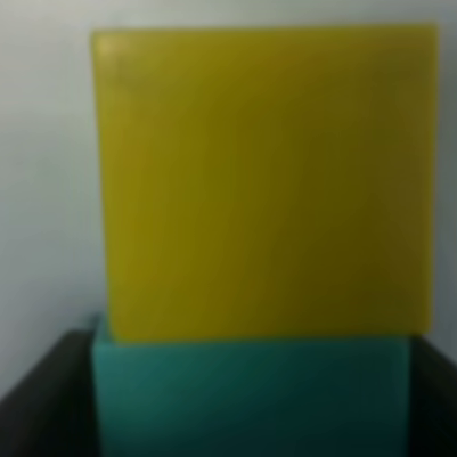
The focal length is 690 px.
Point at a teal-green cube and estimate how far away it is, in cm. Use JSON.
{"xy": [249, 394], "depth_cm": 9.6}
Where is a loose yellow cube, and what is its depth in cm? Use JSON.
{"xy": [266, 178], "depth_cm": 9.0}
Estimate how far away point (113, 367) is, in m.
0.10
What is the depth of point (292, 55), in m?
0.09
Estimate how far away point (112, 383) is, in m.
0.10
